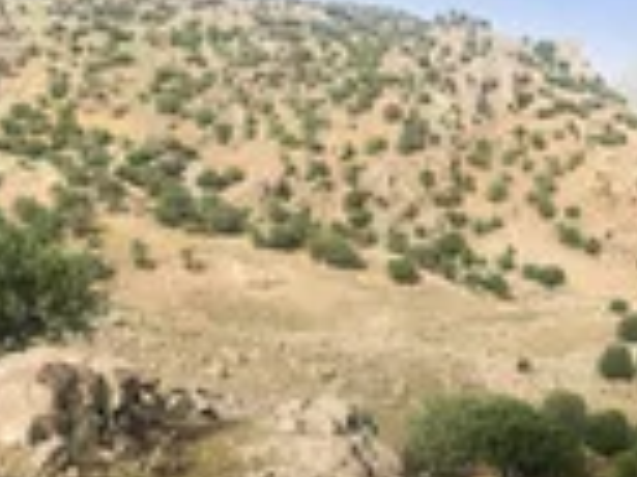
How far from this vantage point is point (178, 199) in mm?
73276

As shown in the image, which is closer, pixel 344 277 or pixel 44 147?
pixel 344 277

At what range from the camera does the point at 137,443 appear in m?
18.5

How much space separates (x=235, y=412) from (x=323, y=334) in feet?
113

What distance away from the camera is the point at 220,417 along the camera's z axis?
2078 centimetres

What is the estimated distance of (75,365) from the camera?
18743 millimetres

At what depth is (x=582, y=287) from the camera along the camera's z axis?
75332 millimetres

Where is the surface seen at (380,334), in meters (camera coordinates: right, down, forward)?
(2.54, 3.62, 56.41)

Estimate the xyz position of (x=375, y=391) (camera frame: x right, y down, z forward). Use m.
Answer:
(1.96, 4.83, 47.22)

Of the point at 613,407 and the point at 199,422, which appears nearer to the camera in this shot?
the point at 199,422

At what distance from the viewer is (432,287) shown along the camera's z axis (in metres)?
66.4

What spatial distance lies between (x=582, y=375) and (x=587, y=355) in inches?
116

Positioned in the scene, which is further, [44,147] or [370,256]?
[44,147]

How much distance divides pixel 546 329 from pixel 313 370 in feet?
44.8

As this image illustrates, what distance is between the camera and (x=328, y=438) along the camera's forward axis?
61.1ft

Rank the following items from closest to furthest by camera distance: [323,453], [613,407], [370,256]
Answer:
[323,453] → [613,407] → [370,256]

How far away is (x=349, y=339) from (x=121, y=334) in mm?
9249

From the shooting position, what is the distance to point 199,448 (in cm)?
1856

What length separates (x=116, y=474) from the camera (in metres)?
17.1

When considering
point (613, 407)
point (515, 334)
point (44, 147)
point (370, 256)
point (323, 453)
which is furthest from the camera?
point (44, 147)

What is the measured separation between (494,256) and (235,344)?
94.7 feet

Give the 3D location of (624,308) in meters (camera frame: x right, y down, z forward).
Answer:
(13.19, 3.03, 62.35)

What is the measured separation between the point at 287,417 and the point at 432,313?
1616 inches
